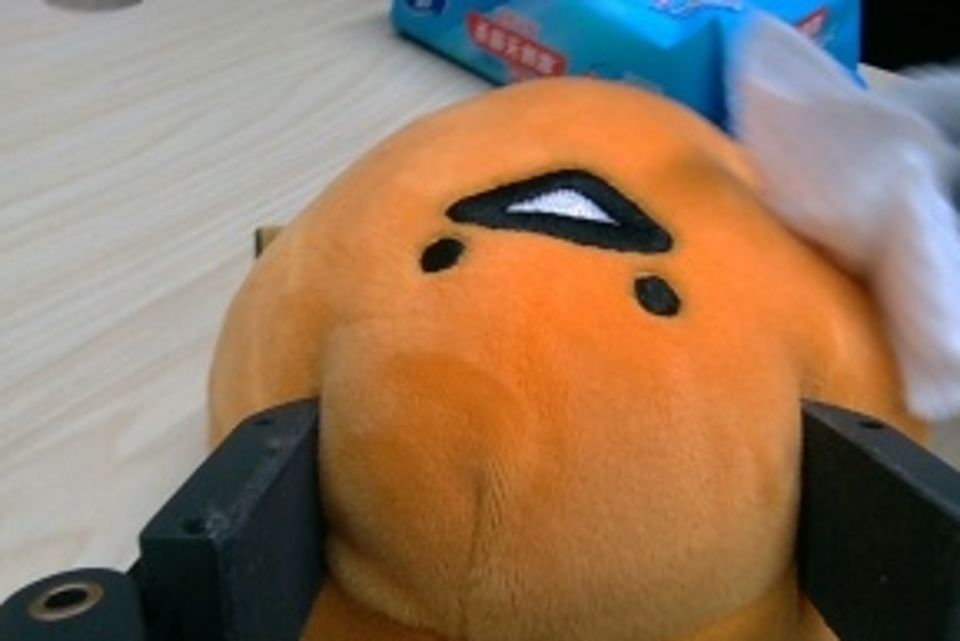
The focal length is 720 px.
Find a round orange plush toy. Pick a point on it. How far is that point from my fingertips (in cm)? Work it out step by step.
Where the fingertips would meet: at (557, 440), depth ≈ 11.2 cm
Round orange plush toy: at (553, 317), depth ≈ 8.2 cm
Forward = object depth − fingertip depth = 8.2 − 11.2 = -3.0 cm
Right of the fingertips ≈ -0.3 cm
Down from the fingertips ≈ -1.6 cm
Distance = √(forward² + right² + down²) = √((-3.0)² + (-0.3)² + (-1.6)²) = 3.4 cm
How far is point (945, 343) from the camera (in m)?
0.097
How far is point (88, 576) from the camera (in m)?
0.064
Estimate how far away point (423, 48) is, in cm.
36.0
